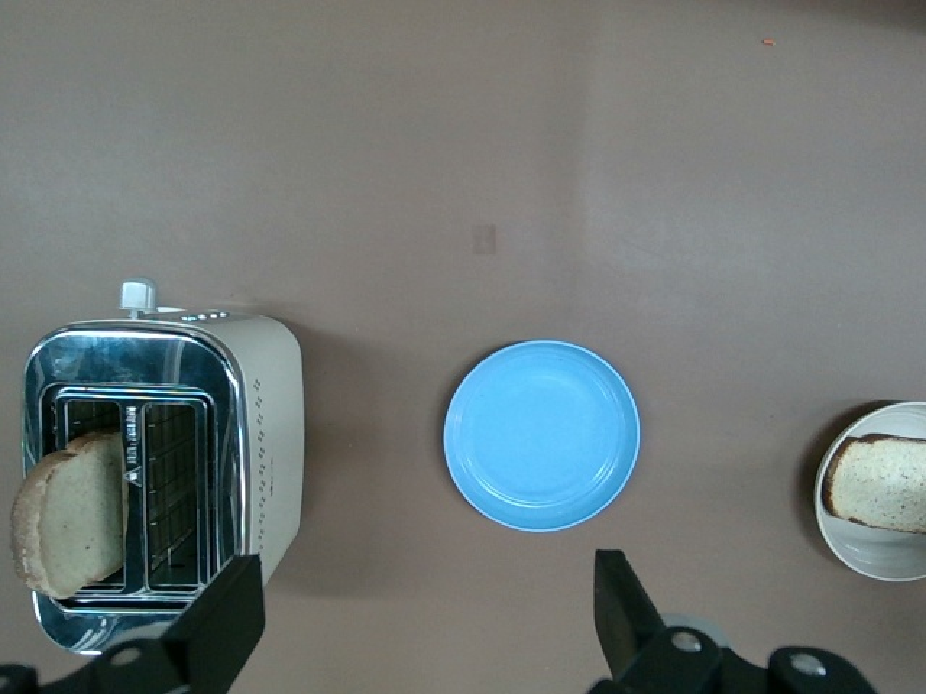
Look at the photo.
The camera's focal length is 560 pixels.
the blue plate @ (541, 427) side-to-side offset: 3.4 inches to the right.
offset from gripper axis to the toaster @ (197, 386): 6.9 inches to the left, 0.8 inches up.
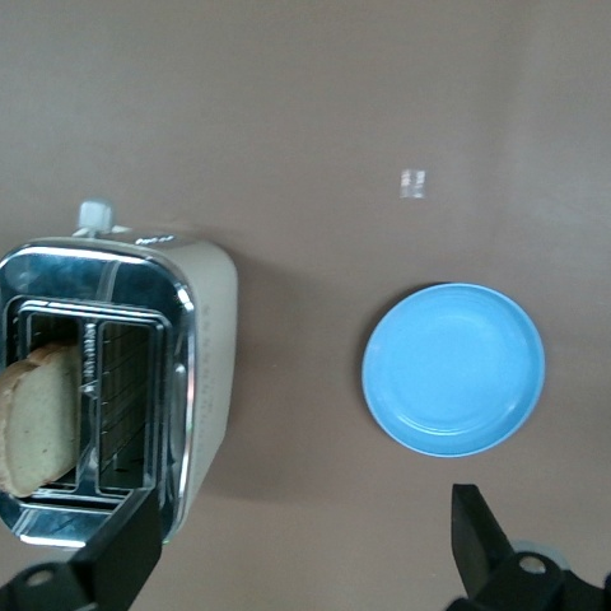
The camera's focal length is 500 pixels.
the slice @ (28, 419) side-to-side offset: 8.2 inches to the left.
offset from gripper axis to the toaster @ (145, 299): 5.1 inches to the left, 2.1 inches up.
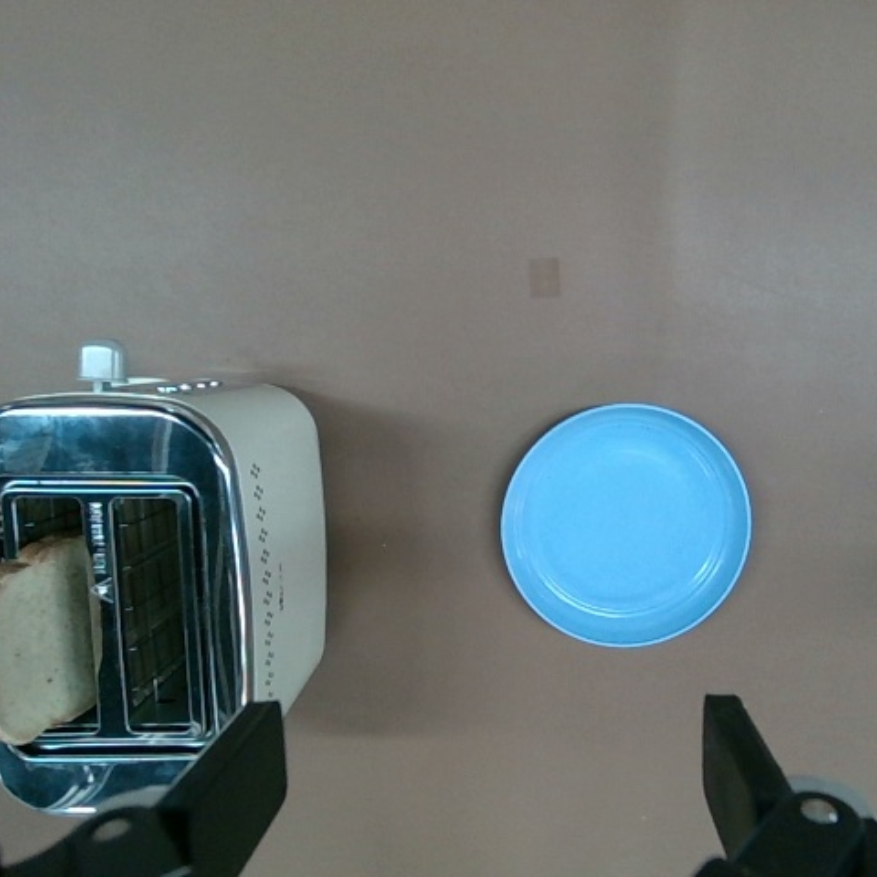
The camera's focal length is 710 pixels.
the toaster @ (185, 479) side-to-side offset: 7.3 inches to the left.
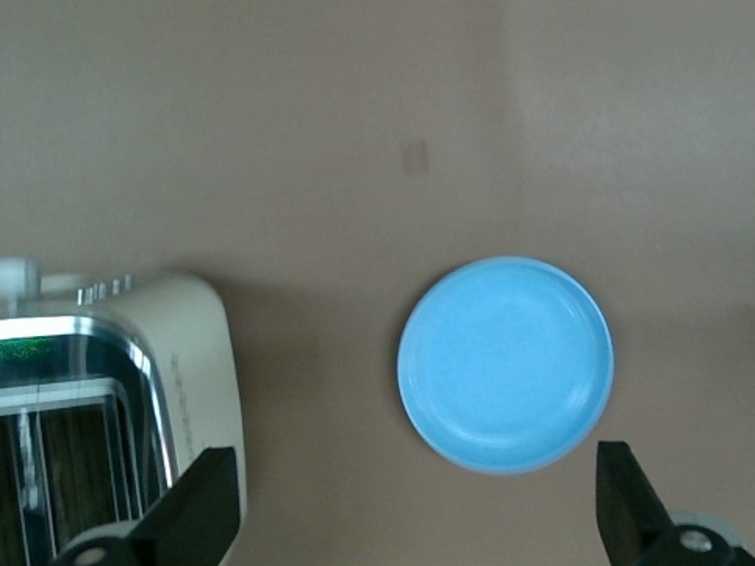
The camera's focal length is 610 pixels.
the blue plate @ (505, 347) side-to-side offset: 2.1 inches to the right.
